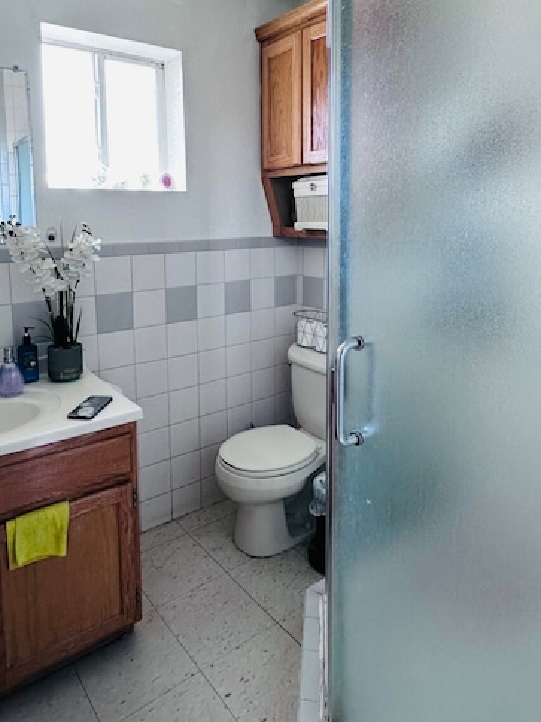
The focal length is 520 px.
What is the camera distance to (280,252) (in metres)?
2.49

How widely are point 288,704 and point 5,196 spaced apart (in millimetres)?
1763

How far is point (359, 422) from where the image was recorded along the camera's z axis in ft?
3.85

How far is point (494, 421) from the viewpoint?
926 millimetres

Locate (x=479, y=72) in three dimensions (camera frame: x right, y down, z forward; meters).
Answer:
(0.35, -0.49, 0.81)

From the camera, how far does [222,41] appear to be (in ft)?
6.66

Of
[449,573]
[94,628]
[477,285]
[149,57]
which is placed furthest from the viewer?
[149,57]

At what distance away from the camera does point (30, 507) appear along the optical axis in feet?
4.72

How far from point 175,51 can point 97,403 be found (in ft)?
4.67

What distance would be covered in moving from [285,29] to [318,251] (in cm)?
100

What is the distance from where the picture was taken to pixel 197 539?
231cm

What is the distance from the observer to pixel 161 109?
2054 mm

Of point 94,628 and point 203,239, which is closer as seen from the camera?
point 94,628

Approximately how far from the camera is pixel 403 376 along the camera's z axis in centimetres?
107

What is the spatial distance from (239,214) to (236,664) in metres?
1.66

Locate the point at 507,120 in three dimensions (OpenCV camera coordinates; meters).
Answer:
(0.38, -0.39, 0.80)

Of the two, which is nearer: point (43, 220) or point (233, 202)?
point (43, 220)

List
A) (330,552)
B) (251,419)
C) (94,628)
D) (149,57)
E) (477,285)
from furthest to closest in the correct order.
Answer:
(251,419) > (149,57) > (94,628) > (330,552) > (477,285)

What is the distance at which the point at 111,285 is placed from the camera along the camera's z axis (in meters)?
1.97

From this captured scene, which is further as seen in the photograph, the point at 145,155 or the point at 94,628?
the point at 145,155

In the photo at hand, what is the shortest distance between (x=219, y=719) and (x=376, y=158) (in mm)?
1524

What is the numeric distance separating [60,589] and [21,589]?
11cm

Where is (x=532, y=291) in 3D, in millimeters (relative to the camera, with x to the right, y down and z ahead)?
(409, -118, 828)
